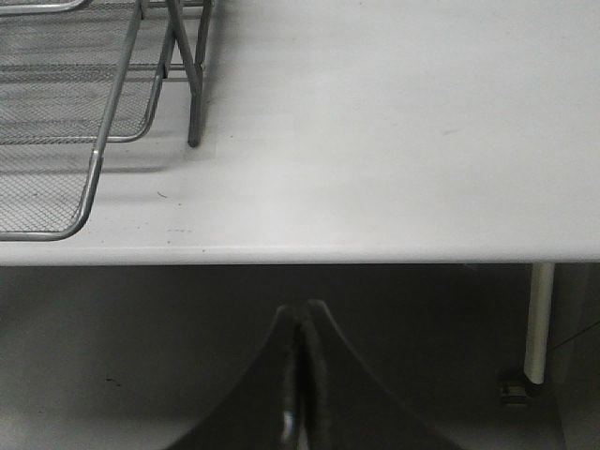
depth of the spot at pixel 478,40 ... 50.0 centimetres
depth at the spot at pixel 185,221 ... 41.0 centimetres
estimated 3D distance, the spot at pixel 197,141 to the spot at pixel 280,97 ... 9.9 centimetres
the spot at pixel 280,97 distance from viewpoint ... 47.8 centimetres
